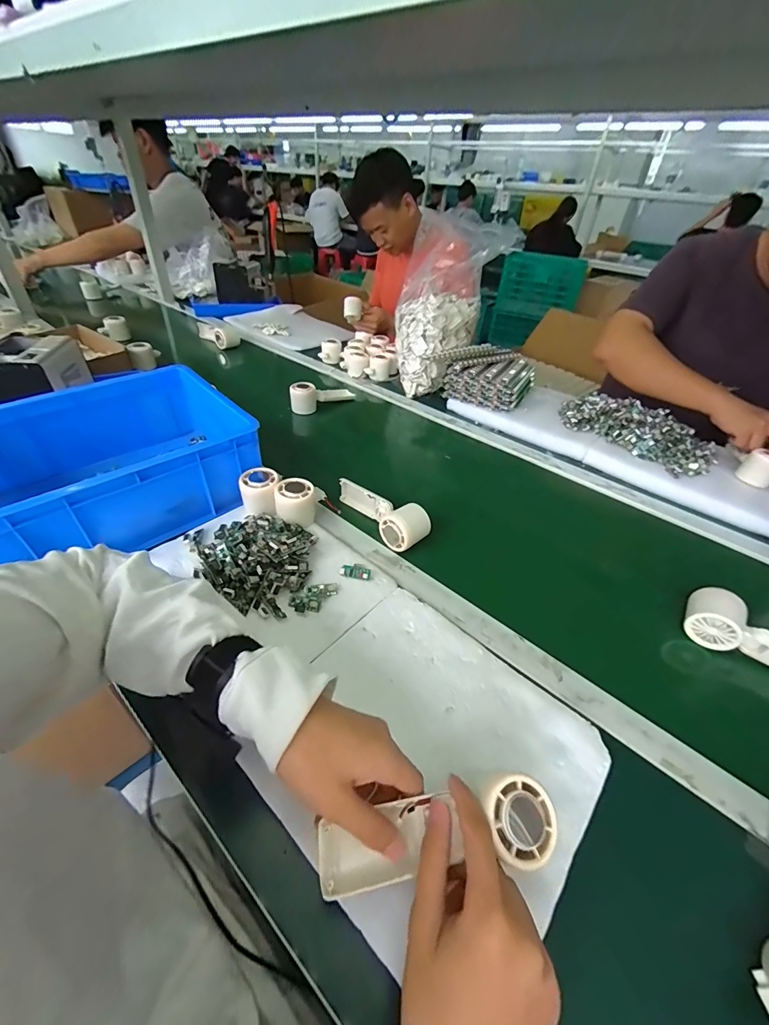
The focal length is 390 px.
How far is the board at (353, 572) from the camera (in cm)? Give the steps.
Edge pixels: (340, 569), (371, 574)
Physical size ≈ 4.2 cm
Size in pixels = sqrt((371 - 340)^2 + (574 - 569)^2) = 31 px
Distance = focal length * physical size / size in pixels = 390 * 4.2 / 31 = 52.8 cm
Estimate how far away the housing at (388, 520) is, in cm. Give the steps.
Edge pixels: (343, 478), (412, 547)
Physical size ≈ 15.2 cm
Size in pixels = sqrt((412 - 343)^2 + (547 - 478)^2) = 98 px
Distance = focal length * physical size / size in pixels = 390 * 15.2 / 98 = 60.5 cm
